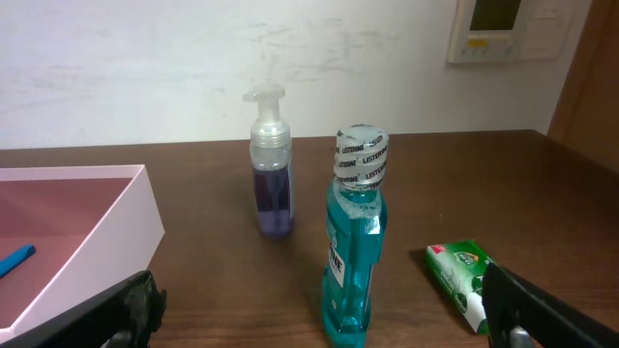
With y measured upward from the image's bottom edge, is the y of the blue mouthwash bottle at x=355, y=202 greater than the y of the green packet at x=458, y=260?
yes
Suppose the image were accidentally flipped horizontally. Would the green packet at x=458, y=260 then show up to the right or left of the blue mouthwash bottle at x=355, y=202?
left
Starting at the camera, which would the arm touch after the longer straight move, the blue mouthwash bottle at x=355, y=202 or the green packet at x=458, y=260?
the green packet
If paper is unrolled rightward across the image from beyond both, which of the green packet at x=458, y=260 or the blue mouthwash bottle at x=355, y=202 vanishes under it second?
the green packet
